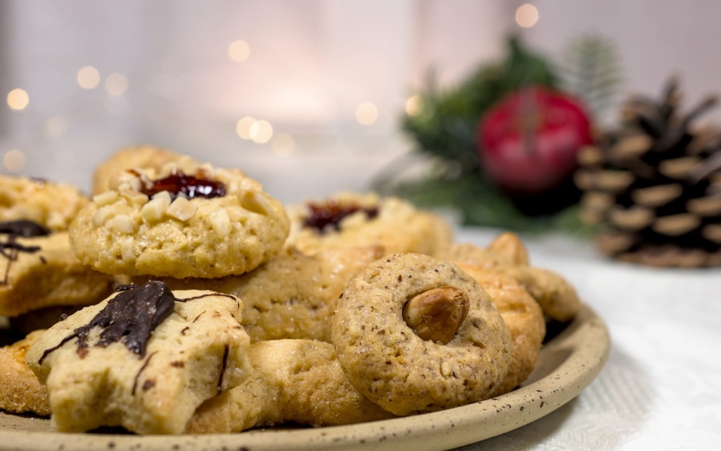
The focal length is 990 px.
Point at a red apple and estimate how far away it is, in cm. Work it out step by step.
Position in the image: (533, 141)
Edges: (488, 174), (579, 103)
Apparent size = sqrt((579 - 488)^2 + (174 - 103)^2) = 115 px
Physical size: about 4.5 cm
Depth = focal length * physical size / apparent size = 990 * 4.5 / 115 = 38.7 cm
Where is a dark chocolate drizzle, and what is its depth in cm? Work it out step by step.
Position in the image: (127, 318)
Edges: (37, 363), (173, 295)
Apparent size = sqrt((173 - 37)^2 + (363 - 295)^2) = 152 px
Physical size: about 2.8 cm
Depth = focal length * physical size / apparent size = 990 * 2.8 / 152 = 18.2 cm
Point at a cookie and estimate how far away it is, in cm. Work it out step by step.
Position in the image: (289, 291)
Edges: (137, 280), (380, 254)
Apparent size = sqrt((380 - 137)^2 + (280 - 254)^2) = 244 px
Physical size: about 5.4 cm
Depth = focal length * physical size / apparent size = 990 * 5.4 / 244 = 21.9 cm
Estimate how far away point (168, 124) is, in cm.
52.4
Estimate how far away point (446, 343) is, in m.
0.195
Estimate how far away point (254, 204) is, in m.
0.216
